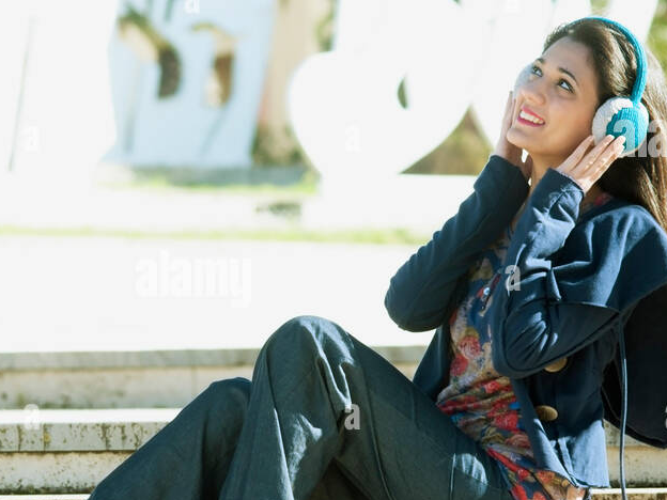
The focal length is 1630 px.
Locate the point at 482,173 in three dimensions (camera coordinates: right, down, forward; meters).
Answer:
(0.33, -0.17, 3.65)

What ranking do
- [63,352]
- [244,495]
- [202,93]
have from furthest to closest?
[202,93], [63,352], [244,495]

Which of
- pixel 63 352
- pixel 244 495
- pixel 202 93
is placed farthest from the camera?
pixel 202 93

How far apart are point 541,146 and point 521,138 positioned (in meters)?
0.05

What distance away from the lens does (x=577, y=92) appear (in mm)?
3586

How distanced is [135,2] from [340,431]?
18936mm

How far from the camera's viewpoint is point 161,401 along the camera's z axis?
198 inches

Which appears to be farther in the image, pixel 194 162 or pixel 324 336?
pixel 194 162

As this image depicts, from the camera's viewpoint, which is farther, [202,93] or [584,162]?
[202,93]

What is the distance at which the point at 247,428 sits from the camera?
3.30m

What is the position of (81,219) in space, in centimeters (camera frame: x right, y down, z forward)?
(-204, -25, 1318)

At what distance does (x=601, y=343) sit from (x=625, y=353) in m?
0.11

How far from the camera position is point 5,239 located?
36.5ft

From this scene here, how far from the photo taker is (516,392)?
3469 mm

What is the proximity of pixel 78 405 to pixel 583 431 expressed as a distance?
2019 mm

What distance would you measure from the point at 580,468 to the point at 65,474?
1.42 m

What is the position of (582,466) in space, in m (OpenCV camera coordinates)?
(0.52, 0.45, 3.44)

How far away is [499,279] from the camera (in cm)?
349

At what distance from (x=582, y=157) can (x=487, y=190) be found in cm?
22

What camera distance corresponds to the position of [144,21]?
860 inches

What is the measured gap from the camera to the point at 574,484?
3446 millimetres

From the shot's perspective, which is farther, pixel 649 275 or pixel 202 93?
pixel 202 93

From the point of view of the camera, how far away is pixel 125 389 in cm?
501
